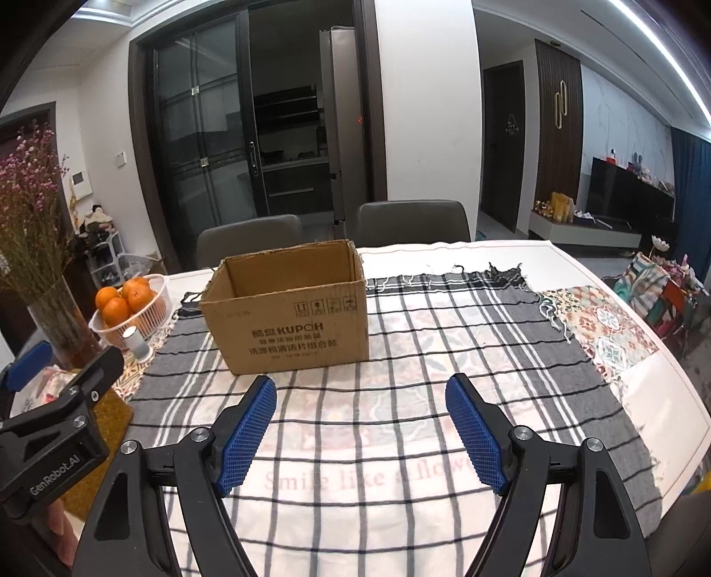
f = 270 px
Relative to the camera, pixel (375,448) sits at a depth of 31.2cm.
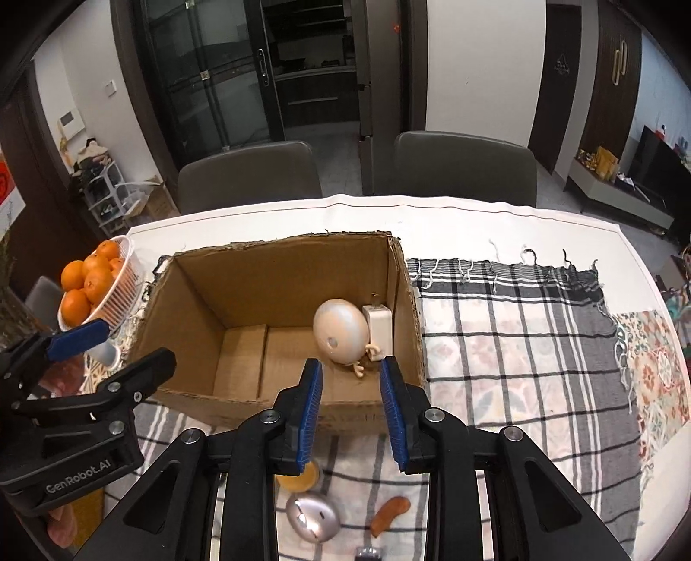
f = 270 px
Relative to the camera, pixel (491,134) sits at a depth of 102.6cm.
